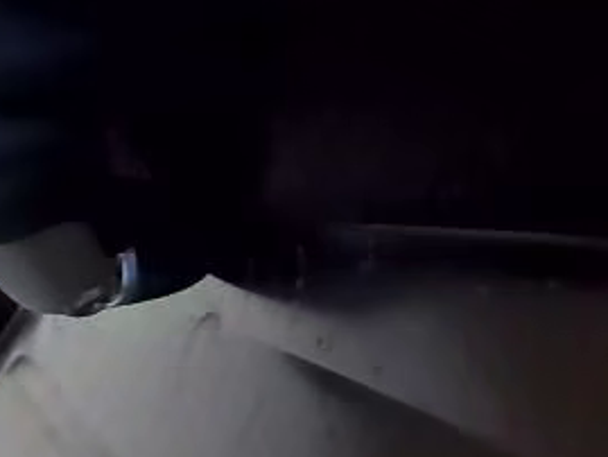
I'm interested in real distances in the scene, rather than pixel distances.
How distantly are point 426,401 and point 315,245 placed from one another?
0.091 ft

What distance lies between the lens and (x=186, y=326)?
0.413ft

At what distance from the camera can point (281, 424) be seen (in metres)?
0.101

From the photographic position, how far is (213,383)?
11.5 cm

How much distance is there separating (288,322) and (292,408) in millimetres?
13

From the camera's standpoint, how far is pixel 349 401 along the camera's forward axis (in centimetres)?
9.4

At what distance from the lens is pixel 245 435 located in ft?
0.344

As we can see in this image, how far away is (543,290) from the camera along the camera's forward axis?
0.079 metres

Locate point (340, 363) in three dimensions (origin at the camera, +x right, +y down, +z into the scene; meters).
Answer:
(0.005, 0.019, 0.097)

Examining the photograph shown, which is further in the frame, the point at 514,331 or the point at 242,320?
the point at 242,320

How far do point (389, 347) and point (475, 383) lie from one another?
0.045 ft

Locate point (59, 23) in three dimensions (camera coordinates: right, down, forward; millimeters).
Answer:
(-22, -19, 69)

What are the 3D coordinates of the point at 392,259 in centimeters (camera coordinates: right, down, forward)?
(1.2, 0.4, 9.4)

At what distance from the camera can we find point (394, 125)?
88mm

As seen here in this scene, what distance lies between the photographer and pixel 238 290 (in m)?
0.114

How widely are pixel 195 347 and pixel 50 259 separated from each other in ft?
0.119

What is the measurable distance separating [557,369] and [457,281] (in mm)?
17

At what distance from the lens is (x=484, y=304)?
0.084 meters

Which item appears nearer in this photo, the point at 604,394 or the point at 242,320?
the point at 604,394
